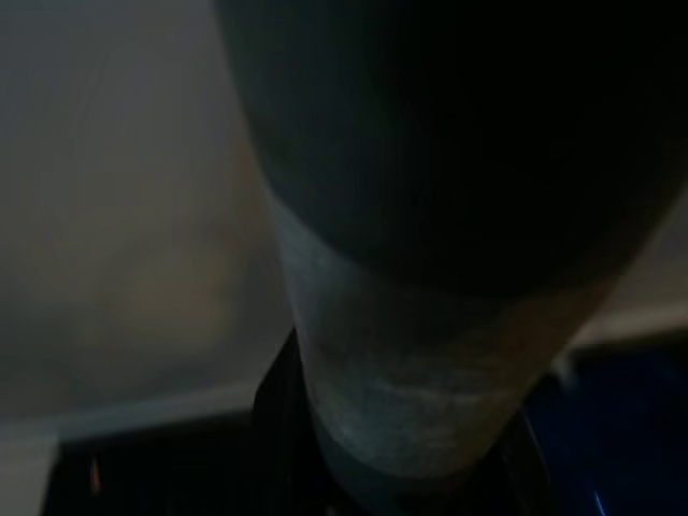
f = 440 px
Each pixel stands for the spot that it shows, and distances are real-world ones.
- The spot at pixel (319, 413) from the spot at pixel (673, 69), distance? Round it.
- I get 0.06 meters.
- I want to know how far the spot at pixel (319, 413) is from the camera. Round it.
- Maybe 0.06 meters.
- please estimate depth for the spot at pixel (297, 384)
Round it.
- I'd estimate 0.06 meters.
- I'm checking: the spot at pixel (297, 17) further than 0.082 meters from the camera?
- Nope.
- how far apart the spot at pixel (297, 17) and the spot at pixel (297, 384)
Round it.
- approx 0.05 meters
